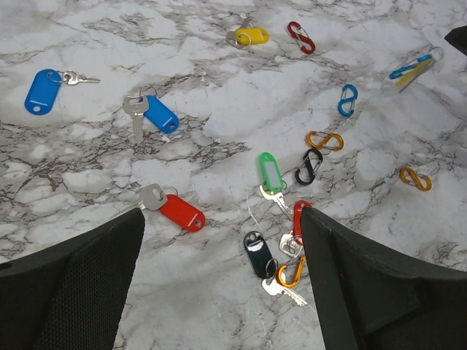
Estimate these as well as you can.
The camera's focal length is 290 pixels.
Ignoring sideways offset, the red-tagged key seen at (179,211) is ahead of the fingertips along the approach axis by 69 millimeters.
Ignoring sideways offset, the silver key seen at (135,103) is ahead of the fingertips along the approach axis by 164 millimeters.
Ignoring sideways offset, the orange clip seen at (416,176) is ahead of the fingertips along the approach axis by 162 millimeters.
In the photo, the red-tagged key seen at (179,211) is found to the left of the gripper.
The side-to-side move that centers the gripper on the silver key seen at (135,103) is 94 millimeters left.
